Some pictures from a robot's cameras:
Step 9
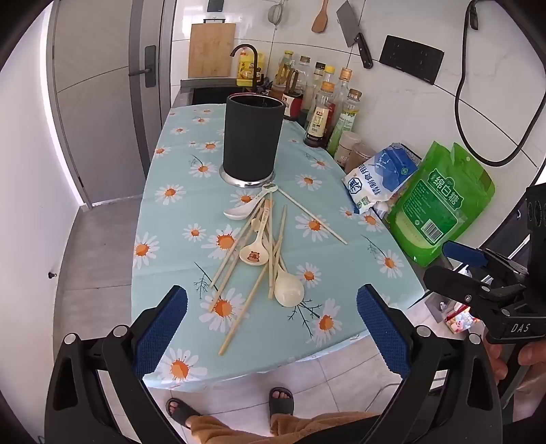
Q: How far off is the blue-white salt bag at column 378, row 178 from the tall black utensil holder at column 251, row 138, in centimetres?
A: 27.9
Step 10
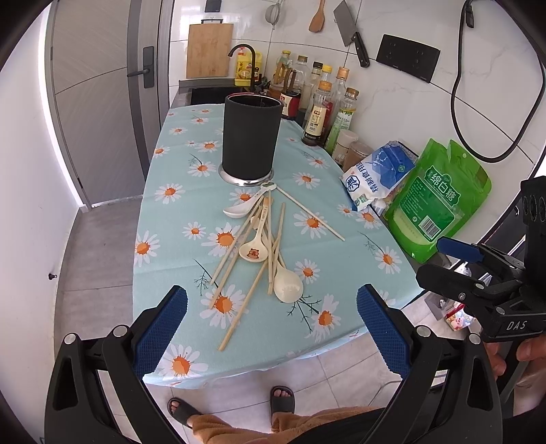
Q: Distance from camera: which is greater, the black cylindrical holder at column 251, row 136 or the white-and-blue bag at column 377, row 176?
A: white-and-blue bag
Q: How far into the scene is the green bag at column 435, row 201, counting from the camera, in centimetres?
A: 30.3
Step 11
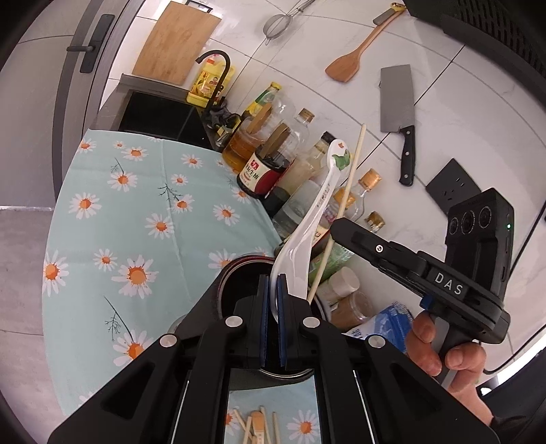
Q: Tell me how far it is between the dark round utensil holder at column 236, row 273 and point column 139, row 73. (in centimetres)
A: 96.2
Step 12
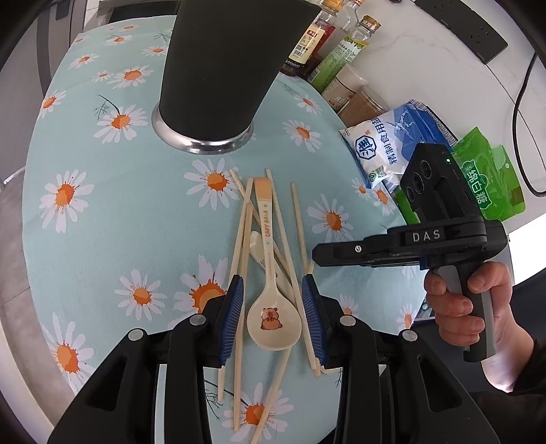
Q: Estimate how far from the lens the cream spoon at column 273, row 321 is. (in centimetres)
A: 15.8
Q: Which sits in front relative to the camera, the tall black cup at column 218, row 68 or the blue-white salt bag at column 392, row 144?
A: tall black cup
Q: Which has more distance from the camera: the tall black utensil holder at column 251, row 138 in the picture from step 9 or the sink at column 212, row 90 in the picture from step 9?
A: sink
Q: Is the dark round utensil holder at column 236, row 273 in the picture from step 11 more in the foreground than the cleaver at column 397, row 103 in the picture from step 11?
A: yes
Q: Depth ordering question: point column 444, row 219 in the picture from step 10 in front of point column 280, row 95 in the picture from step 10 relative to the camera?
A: yes
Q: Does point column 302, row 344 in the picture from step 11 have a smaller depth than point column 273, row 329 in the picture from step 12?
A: yes
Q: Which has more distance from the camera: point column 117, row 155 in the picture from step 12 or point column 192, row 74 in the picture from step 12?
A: point column 117, row 155 in the picture from step 12
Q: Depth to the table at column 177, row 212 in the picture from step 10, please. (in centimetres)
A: 34.3
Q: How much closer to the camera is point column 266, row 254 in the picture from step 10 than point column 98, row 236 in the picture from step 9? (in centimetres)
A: 89.2
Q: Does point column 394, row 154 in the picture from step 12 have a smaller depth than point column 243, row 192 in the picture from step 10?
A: yes
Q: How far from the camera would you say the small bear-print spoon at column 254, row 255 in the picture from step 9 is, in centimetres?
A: 31.0
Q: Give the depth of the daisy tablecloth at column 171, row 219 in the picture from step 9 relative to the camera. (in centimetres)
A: 32.9
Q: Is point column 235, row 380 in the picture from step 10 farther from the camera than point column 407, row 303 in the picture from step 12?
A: yes
